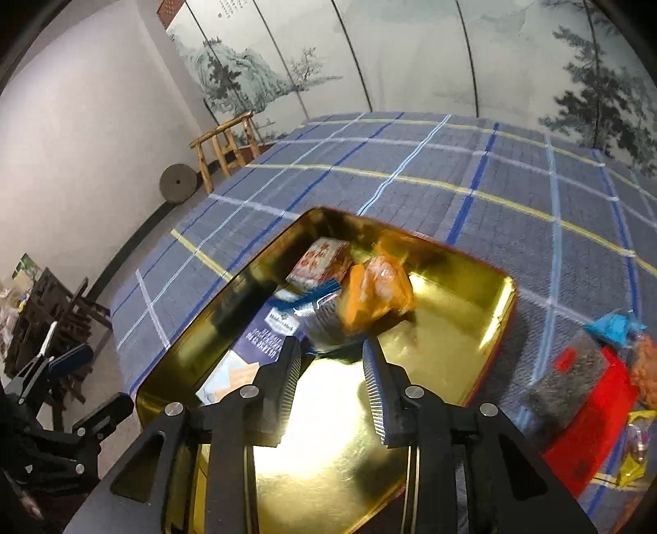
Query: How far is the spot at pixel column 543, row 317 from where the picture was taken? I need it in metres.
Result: About 0.138 m.
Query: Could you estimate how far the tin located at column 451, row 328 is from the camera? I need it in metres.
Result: About 0.161 m.
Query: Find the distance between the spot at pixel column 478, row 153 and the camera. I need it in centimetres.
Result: About 28.5 cm.
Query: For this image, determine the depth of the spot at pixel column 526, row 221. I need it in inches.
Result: About 7.6 in.
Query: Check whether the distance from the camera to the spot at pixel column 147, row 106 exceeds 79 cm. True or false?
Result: True.
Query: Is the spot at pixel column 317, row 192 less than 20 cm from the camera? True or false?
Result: False.
